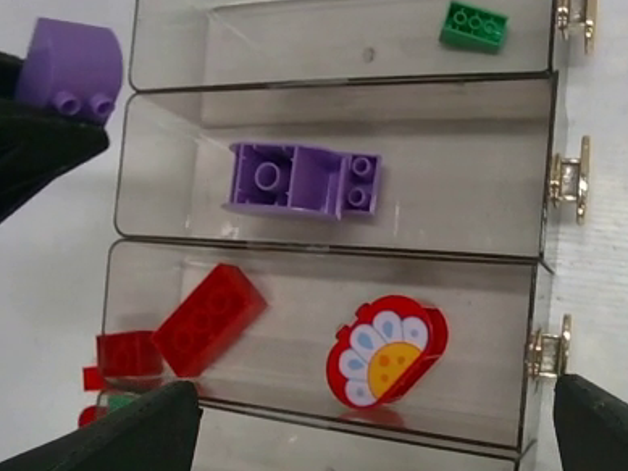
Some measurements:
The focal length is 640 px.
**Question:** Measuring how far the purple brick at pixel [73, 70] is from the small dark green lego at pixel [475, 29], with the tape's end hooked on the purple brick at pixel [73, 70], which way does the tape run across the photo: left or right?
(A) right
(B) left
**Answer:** (A) right

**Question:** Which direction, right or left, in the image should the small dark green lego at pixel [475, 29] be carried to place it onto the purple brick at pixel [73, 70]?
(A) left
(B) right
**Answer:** (A) left

